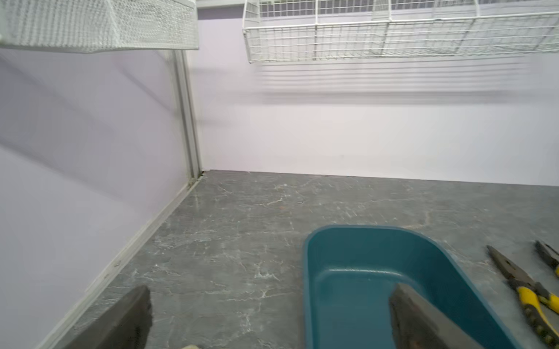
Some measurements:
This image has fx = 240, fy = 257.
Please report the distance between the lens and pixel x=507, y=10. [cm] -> About 46.7cm.
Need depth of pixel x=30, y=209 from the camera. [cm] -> About 29.7cm.
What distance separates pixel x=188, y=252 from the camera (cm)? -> About 39.2cm.
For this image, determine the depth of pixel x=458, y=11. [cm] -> About 46.4cm.
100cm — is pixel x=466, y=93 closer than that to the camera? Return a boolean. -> True
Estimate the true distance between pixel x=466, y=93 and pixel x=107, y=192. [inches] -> About 28.9in.
